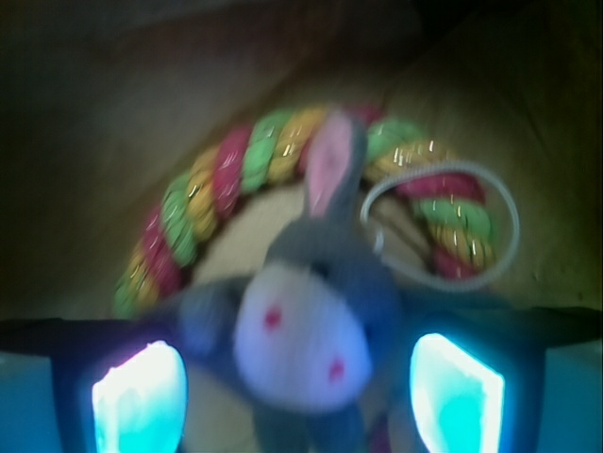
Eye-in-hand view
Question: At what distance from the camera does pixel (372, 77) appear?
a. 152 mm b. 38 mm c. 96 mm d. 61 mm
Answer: c

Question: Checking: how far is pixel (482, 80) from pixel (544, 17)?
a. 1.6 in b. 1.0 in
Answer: b

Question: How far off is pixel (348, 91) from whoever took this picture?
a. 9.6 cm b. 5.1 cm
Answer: a

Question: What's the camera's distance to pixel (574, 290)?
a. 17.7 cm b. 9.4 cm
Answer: b

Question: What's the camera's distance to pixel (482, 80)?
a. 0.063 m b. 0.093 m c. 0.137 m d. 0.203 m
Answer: b

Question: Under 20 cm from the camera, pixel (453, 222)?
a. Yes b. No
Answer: a

